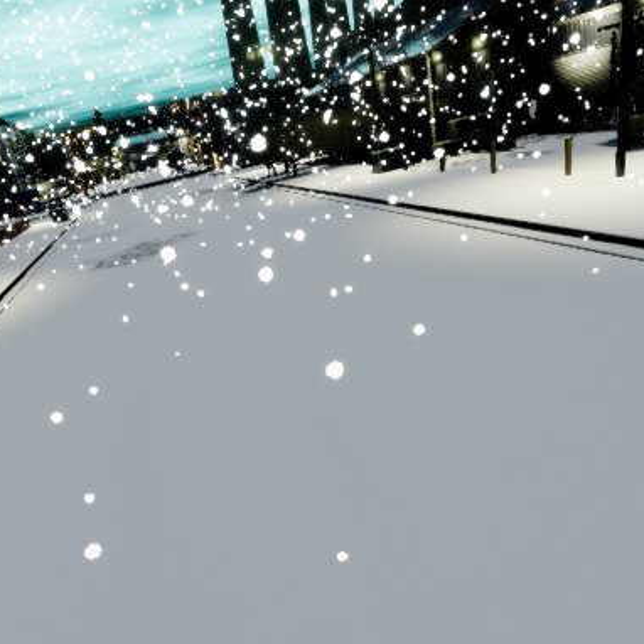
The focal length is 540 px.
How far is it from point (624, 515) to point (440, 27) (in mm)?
36274

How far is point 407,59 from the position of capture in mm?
33835

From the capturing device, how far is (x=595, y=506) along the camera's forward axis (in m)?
5.14

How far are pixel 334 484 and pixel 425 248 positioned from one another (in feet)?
33.5

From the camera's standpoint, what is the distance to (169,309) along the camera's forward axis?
14.1m

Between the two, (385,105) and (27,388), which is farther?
(385,105)

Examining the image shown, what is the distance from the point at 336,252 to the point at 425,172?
12.8 m

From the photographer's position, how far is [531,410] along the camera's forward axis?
684 centimetres

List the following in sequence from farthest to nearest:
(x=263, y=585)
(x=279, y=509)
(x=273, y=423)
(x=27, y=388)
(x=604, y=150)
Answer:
(x=604, y=150) > (x=27, y=388) > (x=273, y=423) > (x=279, y=509) > (x=263, y=585)

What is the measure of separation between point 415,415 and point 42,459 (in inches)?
215

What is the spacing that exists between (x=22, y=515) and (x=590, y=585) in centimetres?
621

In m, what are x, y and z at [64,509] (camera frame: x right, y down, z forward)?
(-3.22, 2.36, 6.22)

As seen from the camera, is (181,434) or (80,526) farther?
(181,434)

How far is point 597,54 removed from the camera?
35.4 m

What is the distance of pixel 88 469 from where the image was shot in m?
7.06

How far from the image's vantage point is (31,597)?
4.89 metres

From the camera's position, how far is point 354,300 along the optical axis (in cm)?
1203

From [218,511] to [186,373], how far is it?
4363 millimetres

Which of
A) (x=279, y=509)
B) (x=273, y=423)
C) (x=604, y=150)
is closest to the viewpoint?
(x=279, y=509)

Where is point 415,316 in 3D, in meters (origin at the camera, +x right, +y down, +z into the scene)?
(1.70, -0.06, 10.54)

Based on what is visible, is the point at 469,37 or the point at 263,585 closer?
the point at 263,585

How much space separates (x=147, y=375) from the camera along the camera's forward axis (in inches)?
394

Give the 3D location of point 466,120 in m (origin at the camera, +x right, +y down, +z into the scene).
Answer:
(7.77, -11.01, 32.59)
